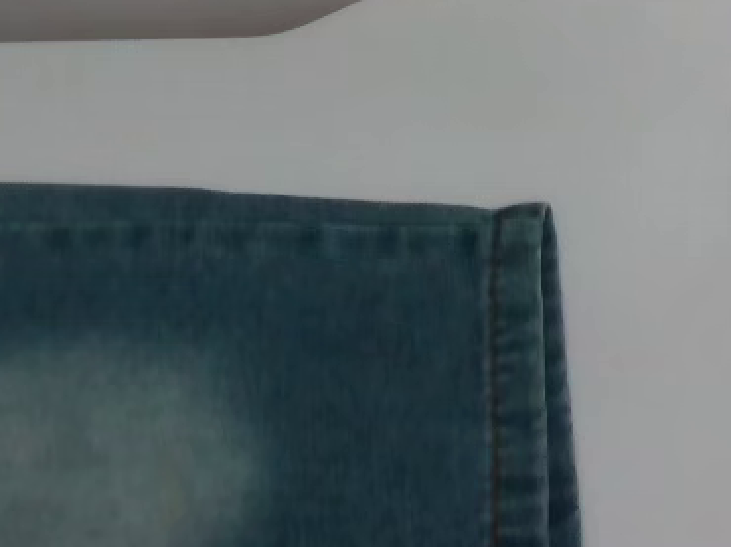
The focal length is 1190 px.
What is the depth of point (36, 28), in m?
0.541
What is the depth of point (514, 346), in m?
0.376
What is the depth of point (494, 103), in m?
0.455
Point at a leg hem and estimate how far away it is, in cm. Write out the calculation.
Location: (520, 395)
Edges: (488, 390), (566, 390)
Apparent span = 566 − 488 = 78 px
Actual span ≈ 2.3 cm
Depth = focal length × actual span / apparent span = 1190 × 2.3 / 78 = 35.1 cm
